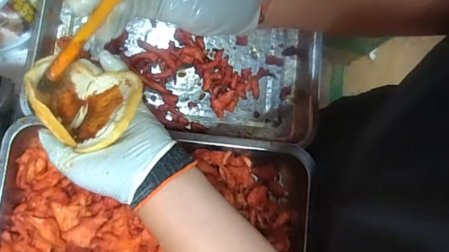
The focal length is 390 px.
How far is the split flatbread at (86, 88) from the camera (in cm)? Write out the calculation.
Edge pixels: (26, 95), (142, 95)
Physical span ≈ 11.3 cm
Span in pixels = 142 - 26 = 116 px
Depth = focal length · physical span / span in pixels = 390 · 11.3 / 116 = 38.0 cm
